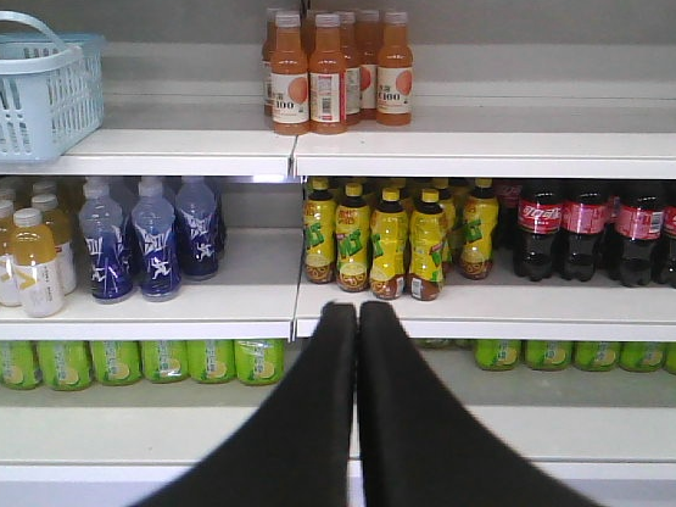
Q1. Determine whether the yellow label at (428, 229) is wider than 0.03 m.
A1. Yes.

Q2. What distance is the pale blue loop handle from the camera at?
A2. Approximately 0.808 m.

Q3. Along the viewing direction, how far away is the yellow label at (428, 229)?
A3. Approximately 1.043 m.

